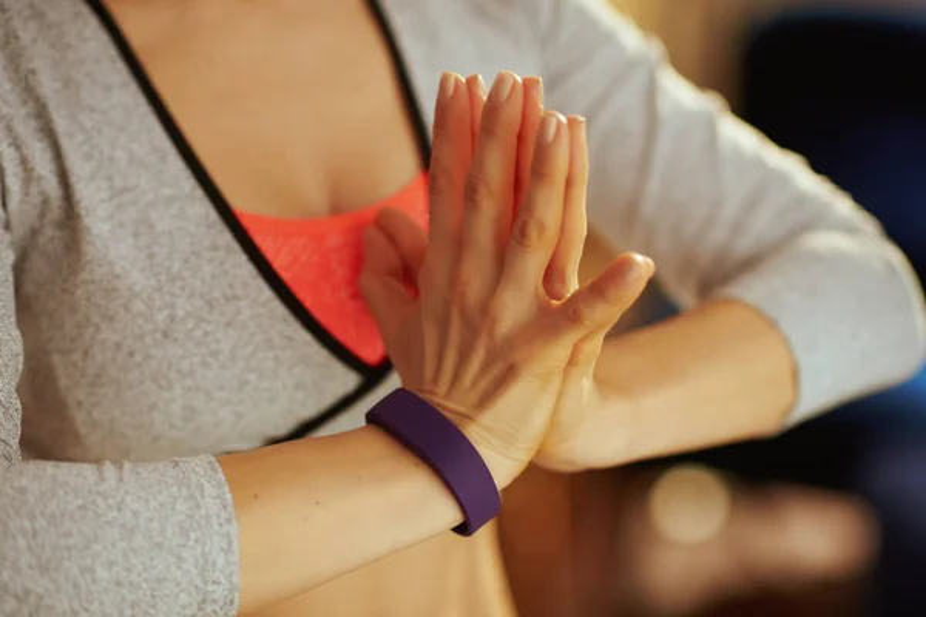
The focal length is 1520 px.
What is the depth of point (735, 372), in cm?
69.5
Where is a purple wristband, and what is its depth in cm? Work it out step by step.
Location: (442, 454)
Opposite edges: (389, 394), (496, 515)
Apparent size = sqrt((496 - 389)**2 + (515 - 394)**2) = 162 px
Actual size ~ 6.2 cm
Distance from the camera = focal length * actual size / apparent size = 1520 * 6.2 / 162 = 58.2 cm
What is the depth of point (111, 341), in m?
0.63
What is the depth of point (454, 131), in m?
0.61
